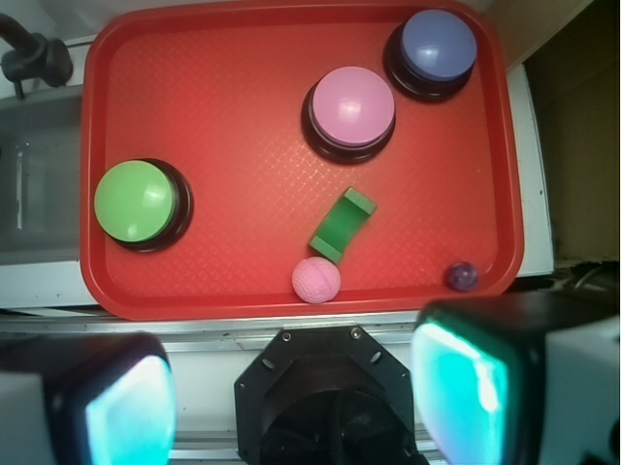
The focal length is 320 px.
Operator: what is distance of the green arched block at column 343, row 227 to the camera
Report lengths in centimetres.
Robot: 28.4 centimetres
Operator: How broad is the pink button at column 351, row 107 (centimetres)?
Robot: 7.1 centimetres
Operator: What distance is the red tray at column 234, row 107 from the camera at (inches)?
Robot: 12.0 inches
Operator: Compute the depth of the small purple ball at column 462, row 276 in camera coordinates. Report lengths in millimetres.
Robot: 278 millimetres
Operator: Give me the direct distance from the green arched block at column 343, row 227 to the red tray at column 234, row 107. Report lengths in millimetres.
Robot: 156 millimetres
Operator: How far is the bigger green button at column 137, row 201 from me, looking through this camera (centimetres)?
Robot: 26.3 centimetres
